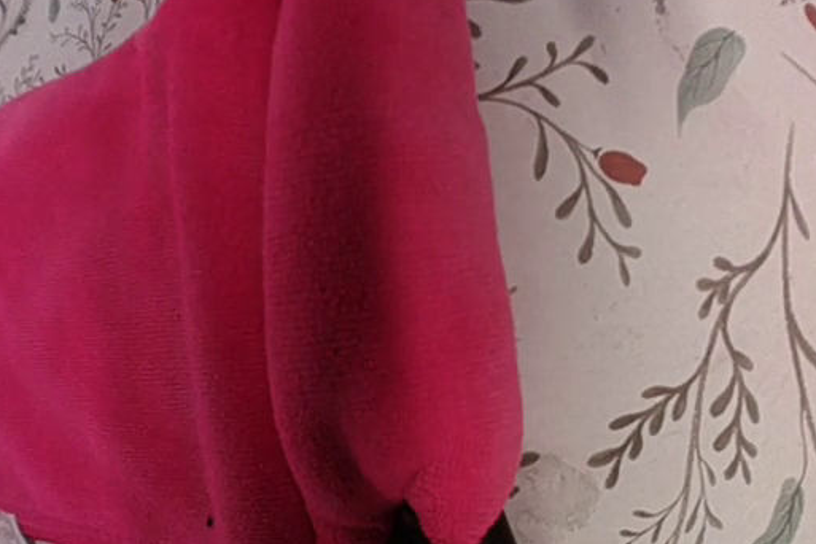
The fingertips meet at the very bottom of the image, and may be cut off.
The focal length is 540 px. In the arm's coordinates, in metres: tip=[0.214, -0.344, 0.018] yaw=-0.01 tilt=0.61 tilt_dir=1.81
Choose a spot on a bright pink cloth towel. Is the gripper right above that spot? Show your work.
Bright pink cloth towel: pixel (228, 336)
Going straight down, the gripper lands at: (450, 524)
Offset right in the picture ~ -0.040 m
Offset up in the picture ~ 0.036 m
Picture right, in the arm's axes = (cos(yaw), sin(yaw)) = (cos(-0.01), sin(-0.01)) = (1.000, -0.010)
Picture up, in the arm's axes = (-sin(yaw), cos(yaw)) = (0.010, 1.000)
Move = offset right * picture right + offset up * picture up = -0.040 * (1.000, -0.010) + 0.036 * (0.010, 1.000) = (-0.040, 0.036) m
New position = tip + move = (0.214, -0.344) + (-0.040, 0.036) = (0.174, -0.308) m
Length of the move = sqrt((-0.040)**2 + 0.036**2) = 0.054 m
Lined up (within 0.02 m)? 0.054 >= 0.02, so no
